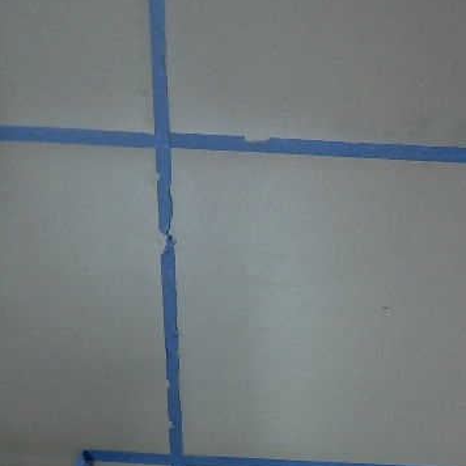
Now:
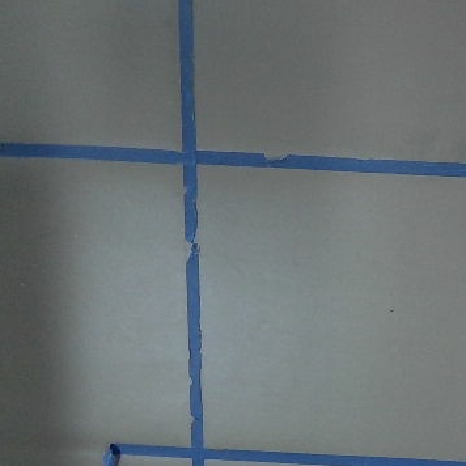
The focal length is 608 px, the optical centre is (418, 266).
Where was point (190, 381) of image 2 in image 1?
[167, 383]
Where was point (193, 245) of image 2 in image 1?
[167, 237]
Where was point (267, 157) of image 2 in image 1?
[248, 141]
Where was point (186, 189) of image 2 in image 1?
[159, 175]
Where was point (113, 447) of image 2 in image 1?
[85, 453]
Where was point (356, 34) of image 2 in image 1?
[345, 4]
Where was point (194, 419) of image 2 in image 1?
[172, 424]
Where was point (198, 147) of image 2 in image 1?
[171, 129]
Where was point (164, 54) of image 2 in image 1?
[132, 25]
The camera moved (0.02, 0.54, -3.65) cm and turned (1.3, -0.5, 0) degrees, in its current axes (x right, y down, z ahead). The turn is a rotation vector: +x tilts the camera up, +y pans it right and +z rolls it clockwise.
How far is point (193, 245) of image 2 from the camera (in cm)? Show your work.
In image 1: (167, 237)
Lens distortion: small
With the camera's turn undone = (167, 237) rotated by (-1.3, 0.5, 0) degrees = (173, 251)
Parallax in x = 173 - 193 = -20 px
Pixels from centre = 173 - 418 = -245 px
Depth = (focal length × move right - pixels from centre × move ahead) / parallax = (608 × 0.02 - (-245) × (-3.65)) / (-20) = (12.16 - 894.25) / (-20) = -882.09 / (-20) = 44.1 cm
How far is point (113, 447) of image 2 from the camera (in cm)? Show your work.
In image 1: (85, 453)
Lens distortion: small
With the camera's turn undone = (85, 453) rotated by (-1.3, 0.5, 0) degrees = (89, 467)
Parallax in x = 89 - 113 = -24 px
Pixels from centre = 89 - 418 = -329 px
Depth = (focal length × move right - pixels from centre × move ahead) / parallax = (608 × 0.02 - (-329) × (-3.65)) / (-24) = (12.16 - 1200.85) / (-24) = -1188.69 / (-24) = 49.5 cm
